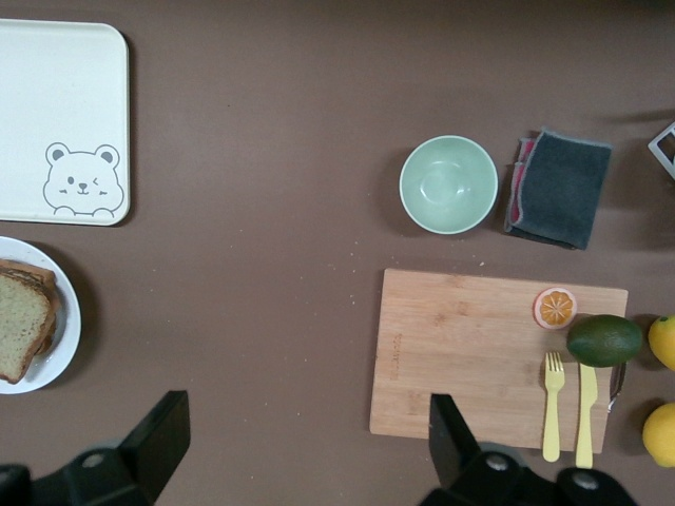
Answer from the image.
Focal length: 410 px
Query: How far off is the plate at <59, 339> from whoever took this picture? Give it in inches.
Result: 22 in
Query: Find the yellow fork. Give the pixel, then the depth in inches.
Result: <551, 405>, 22 in
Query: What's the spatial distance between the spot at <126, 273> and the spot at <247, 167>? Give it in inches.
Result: 9 in
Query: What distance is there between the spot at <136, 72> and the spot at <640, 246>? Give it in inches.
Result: 29 in
